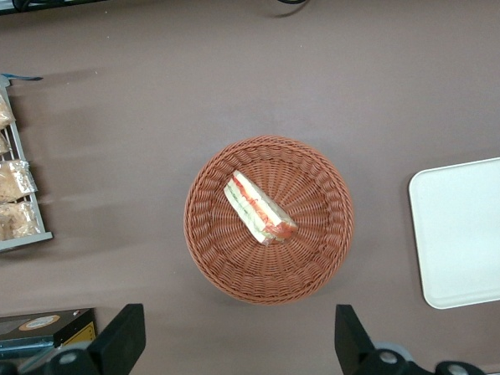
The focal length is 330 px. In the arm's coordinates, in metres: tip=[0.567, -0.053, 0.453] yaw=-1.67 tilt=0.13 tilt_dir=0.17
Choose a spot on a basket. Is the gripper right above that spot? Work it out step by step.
Basket: at (322, 251)
Where the gripper would land: (265, 231)
Gap right in the image ≈ 0.099 m
Gap up in the image ≈ -0.048 m
Image right, in the arm's axes = (cos(yaw), sin(yaw)) = (cos(-1.67), sin(-1.67)) = (-0.099, -0.995)
Image up, in the arm's axes = (-sin(yaw), cos(yaw)) = (0.995, -0.099)
Move = gap right * image right + gap up * image up = 0.099 * (-0.099, -0.995) + (-0.048) * (0.995, -0.099) = (-0.058, -0.094) m
Goal = tip + move = (0.567, -0.053) + (-0.058, -0.094) = (0.509, -0.147) m
Distance to move = sqrt((-0.058)^2 + (-0.094)^2) = 0.110 m
Lined up (within 0.02 m)? 0.110 >= 0.02, so no
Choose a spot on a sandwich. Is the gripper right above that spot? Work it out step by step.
Sandwich: at (258, 209)
Where the gripper would land: (265, 231)
Gap right in the image ≈ -0.012 m
Gap up in the image ≈ 0.033 m
Image right, in the arm's axes = (cos(yaw), sin(yaw)) = (cos(-1.67), sin(-1.67)) = (-0.099, -0.995)
Image up, in the arm's axes = (-sin(yaw), cos(yaw)) = (0.995, -0.099)
Move = gap right * image right + gap up * image up = -0.012 * (-0.099, -0.995) + 0.033 * (0.995, -0.099) = (0.034, 0.009) m
Goal = tip + move = (0.567, -0.053) + (0.034, 0.009) = (0.601, -0.044) m
Distance to move = sqrt(0.034^2 + 0.009^2) = 0.035 m
Lined up (within 0.02 m)? 0.035 >= 0.02, so no
